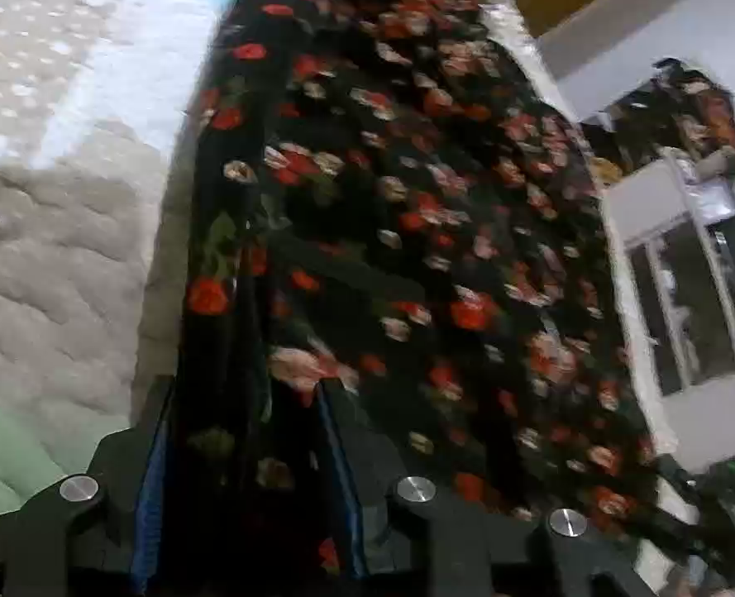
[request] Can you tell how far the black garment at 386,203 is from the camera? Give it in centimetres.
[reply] ~22.3 centimetres
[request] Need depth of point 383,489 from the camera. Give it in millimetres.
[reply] ~84 millimetres
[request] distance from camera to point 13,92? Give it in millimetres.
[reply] ~120 millimetres
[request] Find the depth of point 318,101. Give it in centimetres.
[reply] ~22.0 centimetres
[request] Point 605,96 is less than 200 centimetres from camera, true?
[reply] nope
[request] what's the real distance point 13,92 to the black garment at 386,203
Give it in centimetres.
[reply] ~15.7 centimetres
